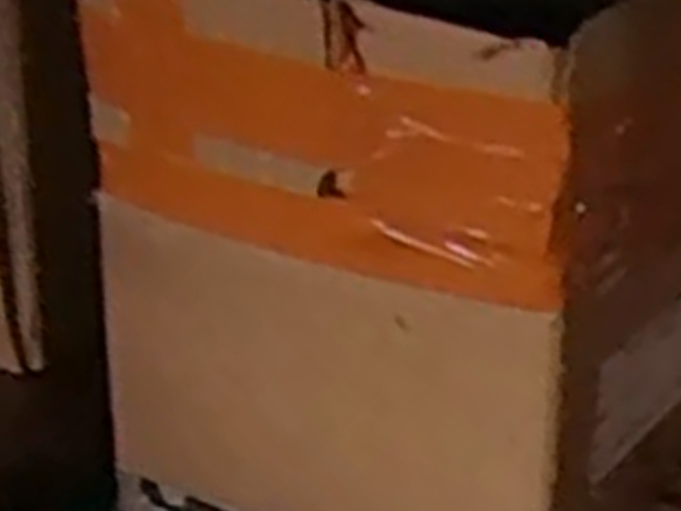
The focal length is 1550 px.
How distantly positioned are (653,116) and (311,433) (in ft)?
0.791

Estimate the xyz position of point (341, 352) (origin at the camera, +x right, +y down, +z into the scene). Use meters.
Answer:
(0.001, 0.049, 0.783)

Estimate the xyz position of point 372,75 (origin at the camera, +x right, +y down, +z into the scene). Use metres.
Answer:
(0.015, -0.081, 0.709)

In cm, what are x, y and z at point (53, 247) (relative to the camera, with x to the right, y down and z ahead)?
(-17.0, -0.3, 96.6)

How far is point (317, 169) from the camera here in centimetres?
74.2

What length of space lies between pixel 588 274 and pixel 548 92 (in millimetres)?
100

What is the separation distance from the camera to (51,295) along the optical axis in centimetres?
98.0

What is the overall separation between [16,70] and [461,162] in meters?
0.318

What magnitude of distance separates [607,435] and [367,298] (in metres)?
0.153

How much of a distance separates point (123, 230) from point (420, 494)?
8.44 inches

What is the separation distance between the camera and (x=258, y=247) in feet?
2.585

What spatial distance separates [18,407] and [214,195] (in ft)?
0.879

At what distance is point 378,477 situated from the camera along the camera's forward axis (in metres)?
0.794

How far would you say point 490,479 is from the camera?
759mm

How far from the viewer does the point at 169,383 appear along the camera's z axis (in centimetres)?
87.7

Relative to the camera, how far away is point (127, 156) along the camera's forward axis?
32.43 inches

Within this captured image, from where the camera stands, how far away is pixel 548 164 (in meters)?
0.693

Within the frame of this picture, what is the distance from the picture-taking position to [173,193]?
80.9 centimetres
